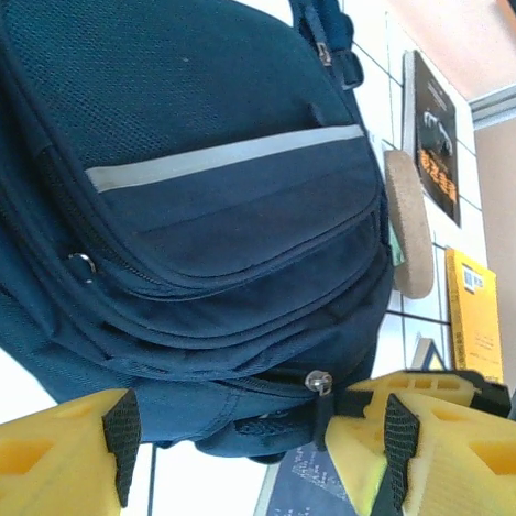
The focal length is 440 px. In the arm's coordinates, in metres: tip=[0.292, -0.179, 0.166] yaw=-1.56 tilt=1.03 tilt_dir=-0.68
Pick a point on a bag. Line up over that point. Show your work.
Bag: pixel (145, 201)
Where the gripper would land: (13, 389)
Gap right in the image ≈ 0.012 m
Gap up in the image ≈ 0.072 m
Image right, in the arm's axes = (cos(yaw), sin(yaw)) = (cos(-1.56), sin(-1.56)) = (0.011, -1.000)
Image up, in the arm's axes = (-sin(yaw), cos(yaw)) = (1.000, 0.011)
Move = gap right × image right + gap up × image up = 0.012 × (0.011, -1.000) + 0.072 × (1.000, 0.011) = (0.072, -0.011) m
New position = tip + move = (0.292, -0.179) + (0.072, -0.011) = (0.364, -0.190) m
Distance to move = √(0.072² + (-0.011)²) = 0.073 m
Lined up before the move (within 0.02 m)? 0.073 ≥ 0.02, so no
